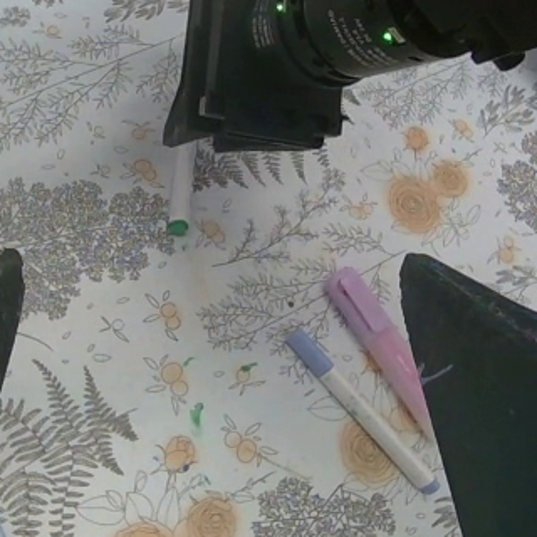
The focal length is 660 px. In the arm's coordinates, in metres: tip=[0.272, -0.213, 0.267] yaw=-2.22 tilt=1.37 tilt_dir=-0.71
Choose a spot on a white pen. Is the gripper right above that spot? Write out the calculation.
White pen: pixel (299, 341)
Spot straight below the gripper: (90, 423)
Offset right in the image ≈ 0.120 m
Offset up in the image ≈ 0.052 m
Image right, in the arm's axes = (cos(yaw), sin(yaw)) = (cos(-2.22), sin(-2.22)) = (-0.605, -0.797)
Image up, in the arm's axes = (-sin(yaw), cos(yaw)) = (0.797, -0.605)
Move = offset right * image right + offset up * image up = 0.120 * (-0.605, -0.797) + 0.052 * (0.797, -0.605) = (-0.031, -0.127) m
Target = tip + move = (0.272, -0.213) + (-0.031, -0.127) = (0.241, -0.340) m
Length of the move = sqrt((-0.031)^2 + (-0.127)^2) = 0.131 m
Lined up (within 0.02 m)? 0.131 >= 0.02, so no
